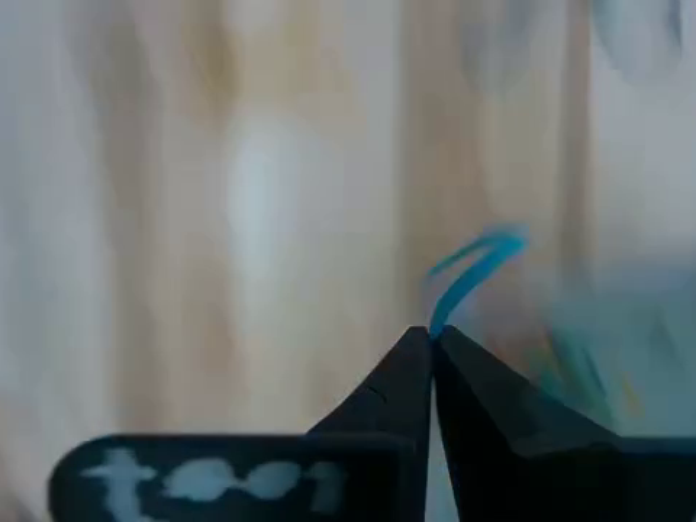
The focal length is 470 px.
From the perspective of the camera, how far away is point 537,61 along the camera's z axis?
0.825 feet

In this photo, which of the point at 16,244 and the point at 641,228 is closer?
the point at 641,228

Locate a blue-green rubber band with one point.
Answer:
(470, 271)

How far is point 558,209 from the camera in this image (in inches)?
10.01

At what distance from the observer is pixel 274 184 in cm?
26.8

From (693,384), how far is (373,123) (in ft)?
0.771

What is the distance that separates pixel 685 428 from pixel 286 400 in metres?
0.229

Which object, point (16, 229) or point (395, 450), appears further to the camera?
point (16, 229)

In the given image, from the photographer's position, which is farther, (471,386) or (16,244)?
(16,244)

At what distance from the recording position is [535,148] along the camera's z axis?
0.833 feet

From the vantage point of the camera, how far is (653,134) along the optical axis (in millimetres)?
248

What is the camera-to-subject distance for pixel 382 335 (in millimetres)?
266

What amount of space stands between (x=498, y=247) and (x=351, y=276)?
0.084m

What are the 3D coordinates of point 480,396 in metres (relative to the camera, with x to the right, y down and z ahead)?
(0.020, 0.021, 0.069)

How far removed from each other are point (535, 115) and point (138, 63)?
0.222m

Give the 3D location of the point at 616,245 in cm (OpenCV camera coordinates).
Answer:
(15.3, -0.9, 25.2)

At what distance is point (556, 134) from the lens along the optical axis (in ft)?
0.828

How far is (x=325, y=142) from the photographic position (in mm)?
264
